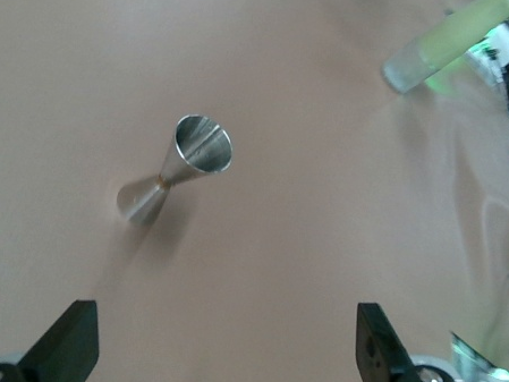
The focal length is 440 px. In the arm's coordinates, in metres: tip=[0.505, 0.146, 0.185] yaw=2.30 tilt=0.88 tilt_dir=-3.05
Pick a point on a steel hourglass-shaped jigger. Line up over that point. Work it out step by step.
Steel hourglass-shaped jigger: pixel (201, 147)
Spot straight below the gripper: (75, 367)
Error right in the image ≈ 0.038 m
Error up in the image ≈ 0.143 m
Image right, in the arm's axes = (cos(yaw), sin(yaw)) = (cos(2.30), sin(2.30)) = (-0.666, 0.746)
Image up, in the arm's axes = (-sin(yaw), cos(yaw)) = (-0.746, -0.666)
Move = error right × image right + error up × image up = 0.038 × (-0.666, 0.746) + 0.143 × (-0.746, -0.666) = (-0.132, -0.067) m
Target = tip + move = (0.505, 0.146) + (-0.132, -0.067) = (0.373, 0.079) m
Length of the move = √((-0.132)² + (-0.067)²) = 0.148 m
Lined up before moving (within 0.02 m)? 0.148 ≥ 0.02, so no
